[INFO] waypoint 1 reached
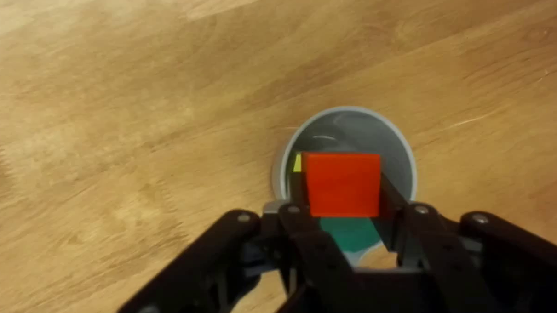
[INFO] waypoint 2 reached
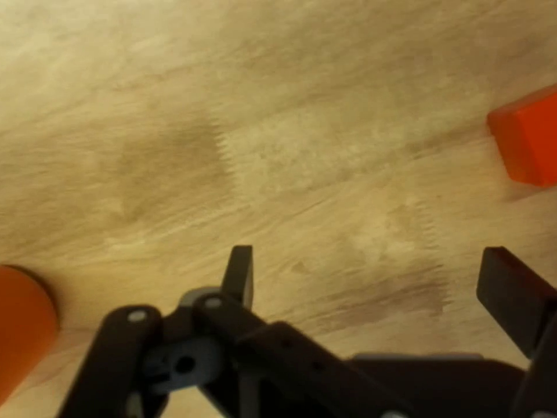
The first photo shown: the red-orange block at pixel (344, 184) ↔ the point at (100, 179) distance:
6.4 inches
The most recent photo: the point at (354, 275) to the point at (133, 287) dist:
4.4 inches
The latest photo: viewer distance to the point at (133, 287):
8.5 inches
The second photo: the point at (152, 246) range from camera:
8.4 inches
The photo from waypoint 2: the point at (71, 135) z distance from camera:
8.1 inches
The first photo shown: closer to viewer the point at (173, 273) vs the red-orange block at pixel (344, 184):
the point at (173, 273)
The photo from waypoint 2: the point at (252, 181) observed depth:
8.0 inches
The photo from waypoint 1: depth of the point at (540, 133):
11.9 inches
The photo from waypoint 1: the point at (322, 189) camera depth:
6.2 inches
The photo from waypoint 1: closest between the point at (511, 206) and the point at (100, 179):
the point at (100, 179)
